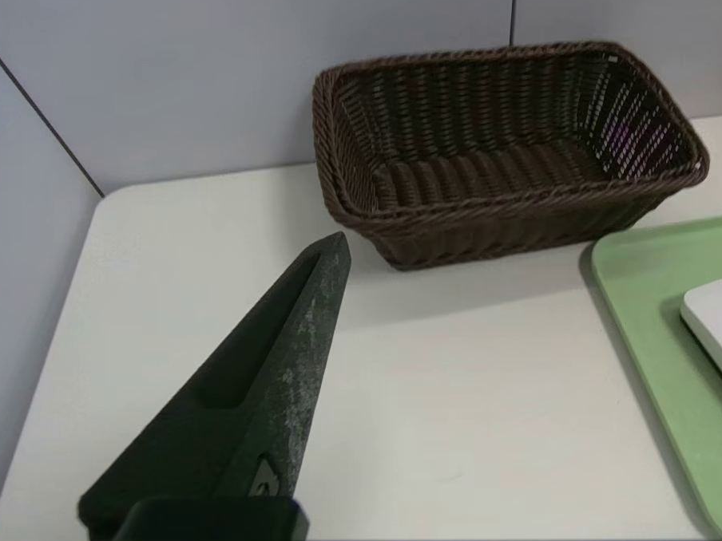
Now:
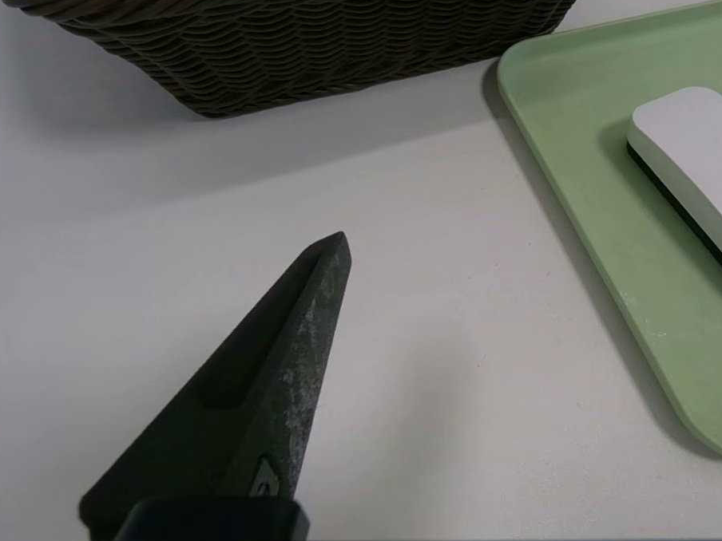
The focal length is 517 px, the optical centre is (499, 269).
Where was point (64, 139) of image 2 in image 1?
hidden
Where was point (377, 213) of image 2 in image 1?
[504, 347]
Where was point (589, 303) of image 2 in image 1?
[646, 427]
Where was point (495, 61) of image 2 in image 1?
[590, 245]
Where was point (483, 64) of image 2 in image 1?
[581, 245]
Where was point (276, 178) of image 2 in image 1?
[440, 316]
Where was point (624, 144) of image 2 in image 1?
[678, 314]
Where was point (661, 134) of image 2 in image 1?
[703, 313]
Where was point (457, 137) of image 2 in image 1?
[560, 298]
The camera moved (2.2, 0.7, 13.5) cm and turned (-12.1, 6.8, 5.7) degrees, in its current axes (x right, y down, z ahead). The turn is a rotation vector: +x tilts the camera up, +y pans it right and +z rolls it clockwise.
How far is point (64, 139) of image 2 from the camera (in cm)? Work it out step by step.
Same point in image 1: hidden, so can't triangulate
Depth by eye ≈ 27.6 cm
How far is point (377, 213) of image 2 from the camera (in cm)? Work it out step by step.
Same point in image 1: (504, 347)
Lens distortion: small
Corrected for the turn = (504, 347) rotated by (12.1, -6.8, -5.7) degrees = (445, 240)
Shift in x = 445 - 377 = 68 px
Pixels from centre = 445 - 499 = -54 px
Depth = (focal length * move right - pixels from centre * move ahead) / shift = (517 * 2.2 - (-54) * 13.5) / 68 = (1137.4 - (-729)) / 68 = 1866.4 / 68 = 27.4 cm
